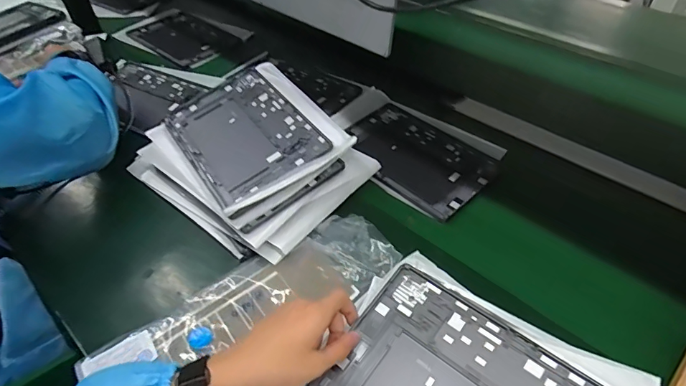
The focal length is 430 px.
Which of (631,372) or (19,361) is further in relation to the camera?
(19,361)

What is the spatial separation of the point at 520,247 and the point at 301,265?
0.301 metres

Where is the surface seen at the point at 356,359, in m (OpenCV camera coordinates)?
(0.014, 0.164, 0.424)

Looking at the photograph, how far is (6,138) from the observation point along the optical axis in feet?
1.709

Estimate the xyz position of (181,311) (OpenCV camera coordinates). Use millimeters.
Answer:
(-196, 143, 522)

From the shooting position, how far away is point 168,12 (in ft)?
3.626

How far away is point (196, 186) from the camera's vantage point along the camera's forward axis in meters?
0.600

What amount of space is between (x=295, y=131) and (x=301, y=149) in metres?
0.039

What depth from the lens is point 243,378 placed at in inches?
14.12

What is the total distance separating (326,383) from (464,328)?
0.477 ft

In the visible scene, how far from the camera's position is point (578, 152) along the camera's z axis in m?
0.769

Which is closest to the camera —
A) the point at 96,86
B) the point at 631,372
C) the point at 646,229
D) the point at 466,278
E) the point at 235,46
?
the point at 631,372

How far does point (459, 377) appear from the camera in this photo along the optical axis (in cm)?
40.2

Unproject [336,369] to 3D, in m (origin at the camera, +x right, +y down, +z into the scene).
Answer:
(-0.006, 0.171, 0.419)

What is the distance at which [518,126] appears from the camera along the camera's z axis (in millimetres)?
787

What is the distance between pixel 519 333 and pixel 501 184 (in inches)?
11.79

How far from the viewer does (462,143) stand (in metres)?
0.743

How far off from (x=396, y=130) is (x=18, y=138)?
0.548m

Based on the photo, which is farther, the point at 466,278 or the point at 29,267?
the point at 29,267

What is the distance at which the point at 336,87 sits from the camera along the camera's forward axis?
86.3cm

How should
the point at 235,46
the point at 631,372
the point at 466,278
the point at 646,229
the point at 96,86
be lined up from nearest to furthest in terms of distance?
1. the point at 631,372
2. the point at 466,278
3. the point at 646,229
4. the point at 96,86
5. the point at 235,46

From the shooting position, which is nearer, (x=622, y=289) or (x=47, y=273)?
(x=622, y=289)

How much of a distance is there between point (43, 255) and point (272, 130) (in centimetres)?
40.1
